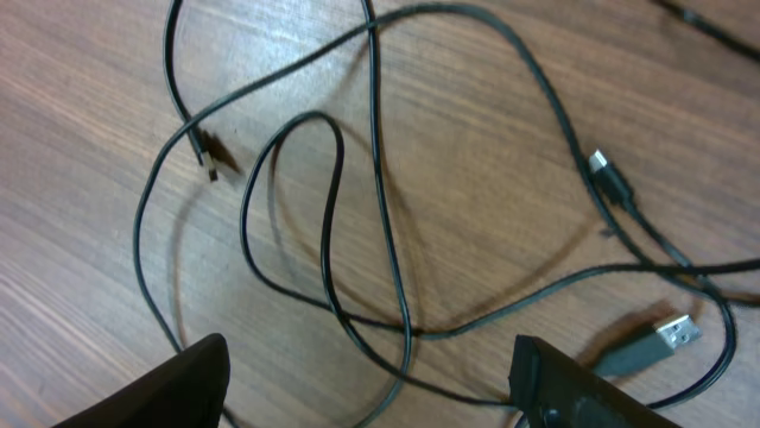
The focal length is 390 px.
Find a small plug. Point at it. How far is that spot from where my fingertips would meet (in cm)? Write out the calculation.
Where the fingertips would meet: pixel (375, 354), depth ~ 9.5 cm
Small plug: pixel (650, 345), depth ~ 16.2 cm
Forward = object depth - fingertip depth = 16.2 - 9.5 = 6.7 cm
Right of the fingertips ~ 11.7 cm
Down from the fingertips ~ 2.1 cm
Total distance = sqrt(forward**2 + right**2 + down**2) = sqrt(6.7**2 + 11.7**2 + 2.1**2) = 13.6 cm
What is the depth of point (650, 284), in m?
0.165
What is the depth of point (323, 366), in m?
0.219
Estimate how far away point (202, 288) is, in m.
0.237
